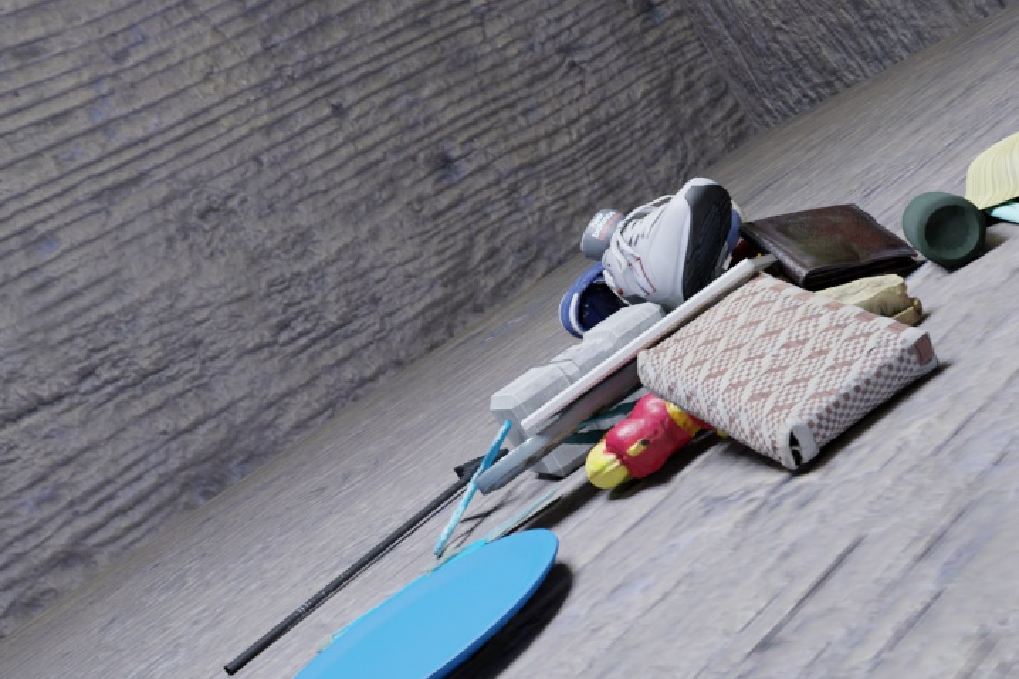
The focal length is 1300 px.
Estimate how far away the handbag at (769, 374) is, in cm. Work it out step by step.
Opposite edges: (639, 375), (936, 356)
True size across the line of sight ~ 19.4 cm
Apparent size = sqrt((936 - 639)**2 + (375 - 356)**2) = 298 px
Depth = focal length * true size / apparent size = 1300 * 19.4 / 298 = 84.6 cm
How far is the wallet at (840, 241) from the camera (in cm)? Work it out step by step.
Opposite edges: (742, 226), (915, 263)
True size across the line of sight ~ 14.9 cm
Apparent size = sqrt((915 - 742)**2 + (263 - 226)**2) = 177 px
Depth = focal length * true size / apparent size = 1300 * 14.9 / 177 = 109.4 cm
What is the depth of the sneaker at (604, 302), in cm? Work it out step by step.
Opposite edges: (557, 314), (742, 220)
True size across the line of sight ~ 21.7 cm
Apparent size = sqrt((742 - 557)**2 + (314 - 220)**2) = 208 px
Depth = focal length * true size / apparent size = 1300 * 21.7 / 208 = 135.6 cm
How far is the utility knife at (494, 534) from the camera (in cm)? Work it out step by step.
Opposite edges: (317, 651), (572, 484)
True size across the line of sight ~ 23.6 cm
Apparent size = sqrt((572 - 317)**2 + (651 - 484)**2) = 305 px
Depth = focal length * true size / apparent size = 1300 * 23.6 / 305 = 100.6 cm
